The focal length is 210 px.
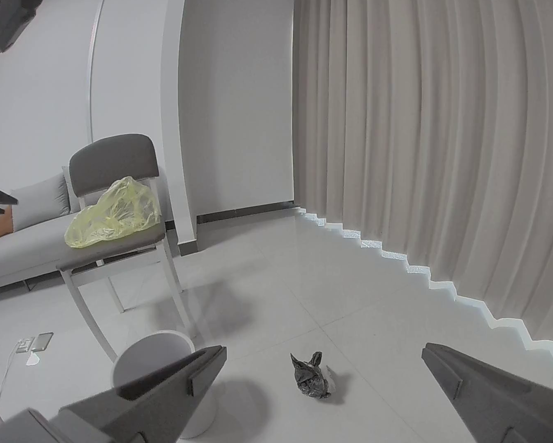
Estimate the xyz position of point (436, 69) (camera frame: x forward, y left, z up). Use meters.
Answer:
(0.737, -0.729, 0.778)

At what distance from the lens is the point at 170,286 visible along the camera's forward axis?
2.359 feet

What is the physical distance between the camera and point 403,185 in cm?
109.7

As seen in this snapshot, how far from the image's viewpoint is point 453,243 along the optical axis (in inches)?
31.81

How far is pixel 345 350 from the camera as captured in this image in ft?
2.109

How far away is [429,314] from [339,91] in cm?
163.9

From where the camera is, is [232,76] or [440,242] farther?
[232,76]

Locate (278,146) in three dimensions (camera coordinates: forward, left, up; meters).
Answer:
(2.333, -0.001, 0.824)

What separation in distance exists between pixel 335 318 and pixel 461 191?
810mm

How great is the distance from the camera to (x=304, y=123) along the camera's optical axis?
2.057m

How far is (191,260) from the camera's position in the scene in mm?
1459

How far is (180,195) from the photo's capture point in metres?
1.452

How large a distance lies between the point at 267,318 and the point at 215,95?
80.89 inches

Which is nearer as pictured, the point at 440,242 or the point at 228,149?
the point at 440,242

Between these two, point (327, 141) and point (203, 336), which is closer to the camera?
point (203, 336)

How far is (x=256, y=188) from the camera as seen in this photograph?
2367 mm

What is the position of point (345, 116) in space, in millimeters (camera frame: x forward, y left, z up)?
(1509, -497, 816)

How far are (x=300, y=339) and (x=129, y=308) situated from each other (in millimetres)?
906

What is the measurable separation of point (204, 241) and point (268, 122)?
1381mm

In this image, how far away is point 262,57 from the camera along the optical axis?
2.004m

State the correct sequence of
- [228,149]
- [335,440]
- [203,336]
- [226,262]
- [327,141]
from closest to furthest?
[335,440], [203,336], [226,262], [327,141], [228,149]

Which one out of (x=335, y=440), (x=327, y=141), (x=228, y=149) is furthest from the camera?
(x=228, y=149)

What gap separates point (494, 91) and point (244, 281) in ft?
4.901
